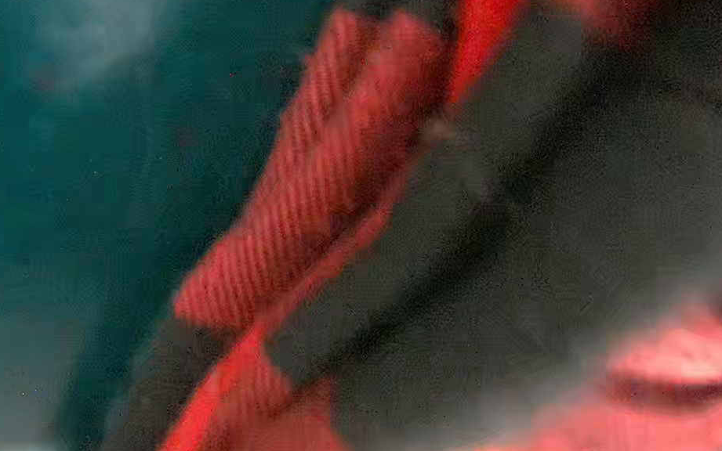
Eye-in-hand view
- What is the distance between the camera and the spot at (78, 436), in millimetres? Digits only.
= 74
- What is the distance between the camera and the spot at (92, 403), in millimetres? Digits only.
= 71
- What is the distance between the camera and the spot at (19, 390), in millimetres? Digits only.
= 62
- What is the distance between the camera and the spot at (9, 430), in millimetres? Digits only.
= 66
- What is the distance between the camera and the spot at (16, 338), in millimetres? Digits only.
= 57
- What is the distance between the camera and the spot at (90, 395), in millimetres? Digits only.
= 70
